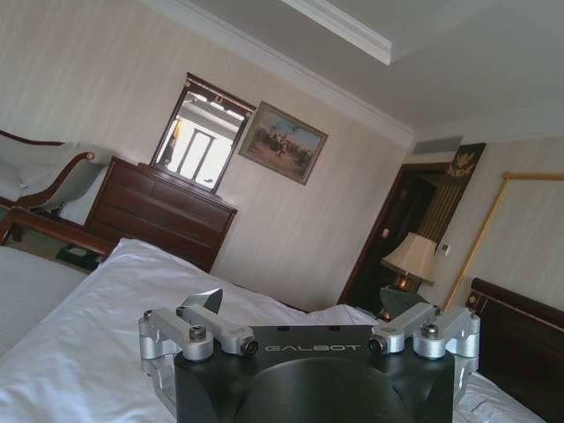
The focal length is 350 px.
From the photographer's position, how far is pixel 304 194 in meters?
3.639

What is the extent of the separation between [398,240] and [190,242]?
2053mm

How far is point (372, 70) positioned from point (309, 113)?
2.640 feet

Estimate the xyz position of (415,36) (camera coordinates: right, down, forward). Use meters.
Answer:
(0.900, -1.221, 2.349)

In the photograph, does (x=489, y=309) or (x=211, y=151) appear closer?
(x=489, y=309)

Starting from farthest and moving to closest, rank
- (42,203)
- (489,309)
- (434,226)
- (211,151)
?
1. (211,151)
2. (434,226)
3. (42,203)
4. (489,309)

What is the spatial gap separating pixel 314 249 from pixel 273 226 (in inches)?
20.25

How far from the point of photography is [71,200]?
9.828ft

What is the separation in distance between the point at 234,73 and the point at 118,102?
110.9 centimetres

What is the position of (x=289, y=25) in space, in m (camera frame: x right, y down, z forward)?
(0.049, -1.531, 2.787)

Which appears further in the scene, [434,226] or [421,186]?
[421,186]

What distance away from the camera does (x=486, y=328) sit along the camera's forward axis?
2058 mm

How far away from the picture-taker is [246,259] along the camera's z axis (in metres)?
3.590

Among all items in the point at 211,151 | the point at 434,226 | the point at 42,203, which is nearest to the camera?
the point at 42,203

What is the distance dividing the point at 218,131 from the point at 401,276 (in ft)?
6.895

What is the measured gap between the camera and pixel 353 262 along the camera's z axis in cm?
385.0

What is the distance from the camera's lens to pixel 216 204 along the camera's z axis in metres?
3.038

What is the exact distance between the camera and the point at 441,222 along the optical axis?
282.1 cm

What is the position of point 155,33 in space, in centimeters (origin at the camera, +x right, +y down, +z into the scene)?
(-116.8, -166.1, 315.0)

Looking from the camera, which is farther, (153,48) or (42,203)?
(153,48)

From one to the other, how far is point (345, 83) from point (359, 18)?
0.896m

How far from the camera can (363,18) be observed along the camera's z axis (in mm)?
2463

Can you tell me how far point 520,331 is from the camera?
184.9 centimetres
